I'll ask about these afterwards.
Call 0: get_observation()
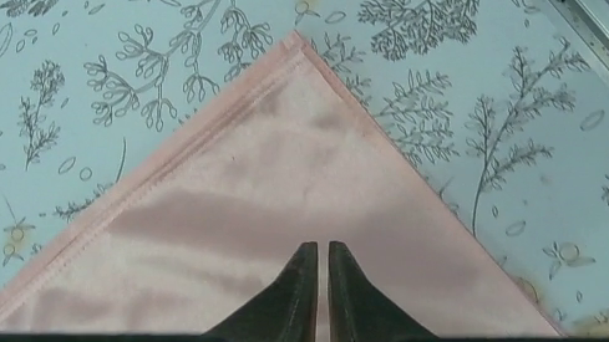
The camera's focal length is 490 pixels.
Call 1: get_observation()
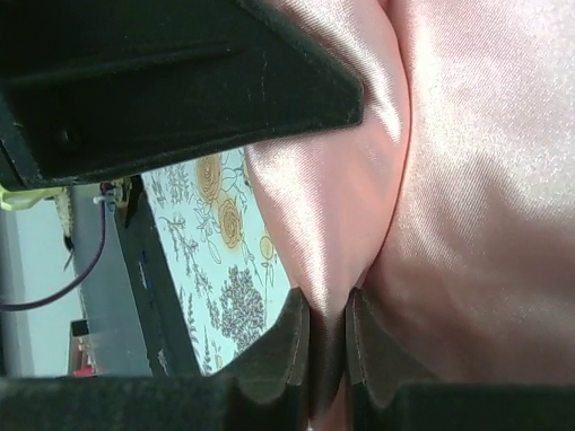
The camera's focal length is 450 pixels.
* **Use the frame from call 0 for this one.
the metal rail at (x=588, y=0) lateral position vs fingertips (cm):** right: 11.6
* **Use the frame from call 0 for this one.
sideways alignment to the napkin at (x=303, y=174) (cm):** left: 1.0
